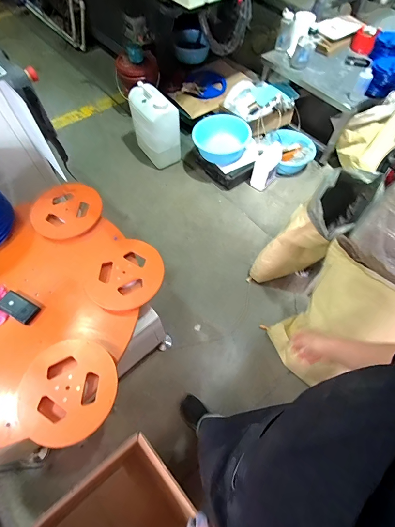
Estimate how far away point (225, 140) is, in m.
1.677
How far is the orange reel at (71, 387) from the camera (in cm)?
79.9
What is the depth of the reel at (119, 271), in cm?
98.0
